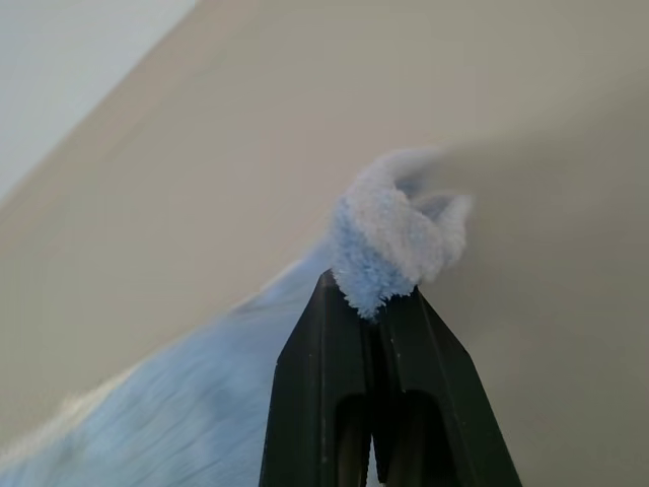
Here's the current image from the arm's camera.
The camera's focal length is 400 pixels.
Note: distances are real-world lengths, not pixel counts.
* **distance the spot at pixel (471, 373) to the spot at pixel (410, 245):** 2.4 cm.
* **camera-to-spot at pixel (422, 341) distance:** 6.5 cm.
* **depth to the spot at pixel (413, 348):** 6.4 cm.
* **point-to-point distance the spot at pixel (422, 341)–the spot at pixel (413, 348):** 0.2 cm.
* **distance from camera to the spot at pixel (310, 329):** 6.8 cm.
* **camera-to-spot at pixel (410, 245) distance:** 7.5 cm.
